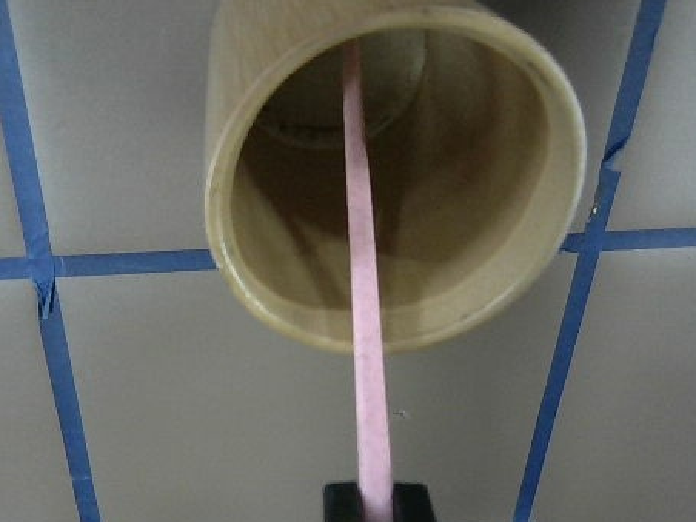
Q: How far is point (x=190, y=142) from where the picture was taken? Use millimeters. A rough figure will do. Digits only.
A: 270
Q: How far is point (x=79, y=436) from where the picture was taken? Use millimeters. A rough figure will do. Digits only.
A: 333
Q: How far is point (x=205, y=34) from where the picture was taken? Use millimeters. A rough figure will do. Digits only.
A: 251
Q: How far is point (x=619, y=160) from where the picture was taken? Use millimeters. A rough figure will do. Digits only.
A: 304
Q: How far is point (x=319, y=245) from where the picture was taken? Use millimeters. A rough figure will do. Digits only.
A: 197
Q: How far is point (x=119, y=294) from where the picture was taken? Use millimeters. A rough figure will do. Digits only.
A: 298
